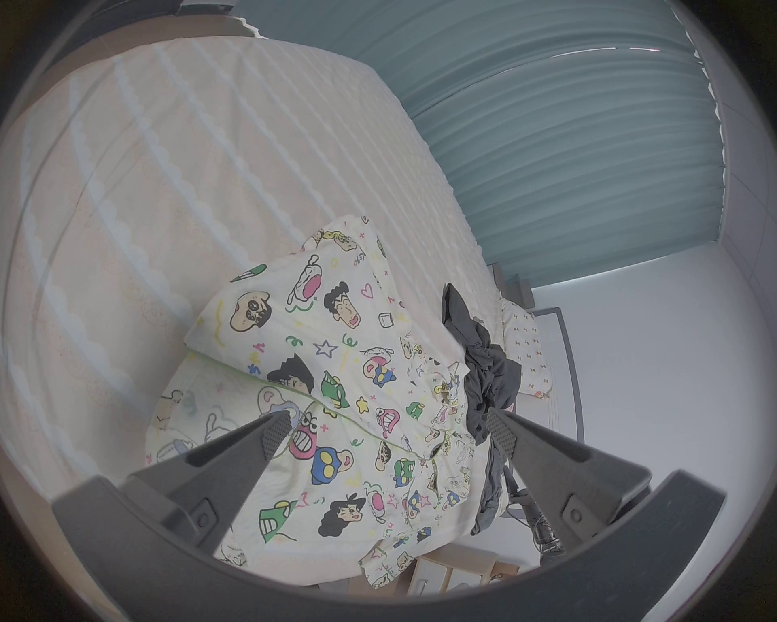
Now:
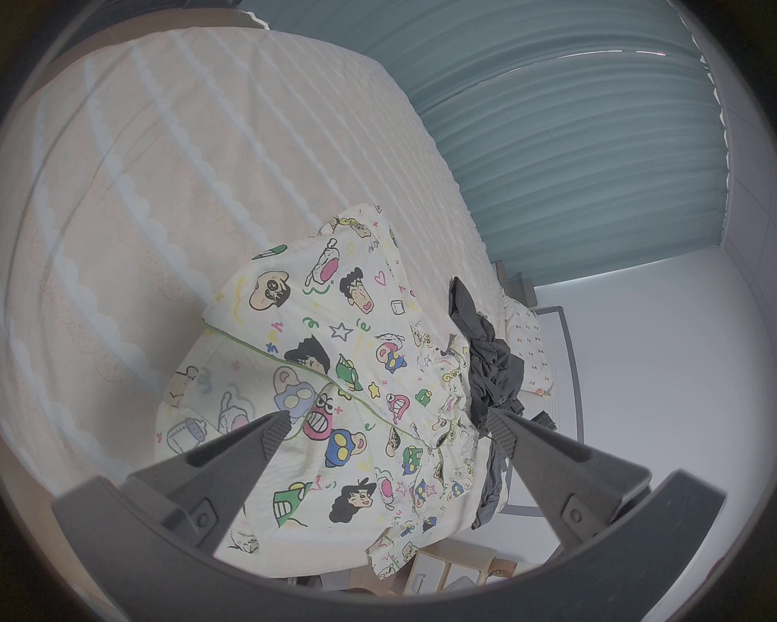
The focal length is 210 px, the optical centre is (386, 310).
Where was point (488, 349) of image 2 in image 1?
[483, 356]
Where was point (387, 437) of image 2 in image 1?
[376, 452]
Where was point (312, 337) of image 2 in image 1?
[295, 356]
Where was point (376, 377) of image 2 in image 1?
[364, 392]
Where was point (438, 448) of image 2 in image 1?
[432, 459]
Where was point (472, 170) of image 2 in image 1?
[466, 173]
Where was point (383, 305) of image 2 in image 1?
[370, 319]
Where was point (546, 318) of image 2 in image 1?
[544, 319]
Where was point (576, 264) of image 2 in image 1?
[573, 264]
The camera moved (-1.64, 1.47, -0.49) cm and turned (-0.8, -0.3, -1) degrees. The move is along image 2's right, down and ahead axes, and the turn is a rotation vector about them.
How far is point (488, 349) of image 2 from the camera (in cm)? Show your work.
In image 1: (483, 356)
Lens distortion: small
Corrected for the turn = (483, 356) rotated by (0.8, 0.3, 1) degrees = (483, 355)
Disparity in y = 355 - 349 = 6 px, too small to triangulate
Estimated depth: about 56.1 cm
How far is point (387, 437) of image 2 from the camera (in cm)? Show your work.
In image 1: (376, 452)
Lens distortion: too large to triangulate
Estimated depth: about 25.7 cm
